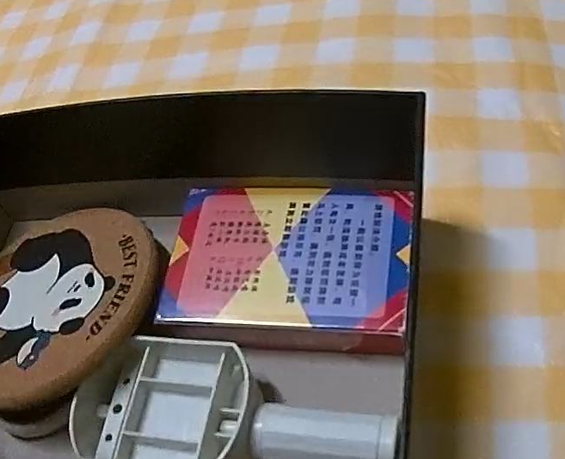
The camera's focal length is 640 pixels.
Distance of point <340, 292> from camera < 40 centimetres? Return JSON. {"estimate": true}
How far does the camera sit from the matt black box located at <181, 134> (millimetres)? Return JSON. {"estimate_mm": 234}
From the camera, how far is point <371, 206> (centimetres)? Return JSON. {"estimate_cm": 23.3}
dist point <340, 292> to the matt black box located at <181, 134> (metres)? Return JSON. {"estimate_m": 0.083}
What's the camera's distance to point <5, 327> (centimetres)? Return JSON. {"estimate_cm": 23.1}
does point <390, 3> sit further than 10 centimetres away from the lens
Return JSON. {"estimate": true}
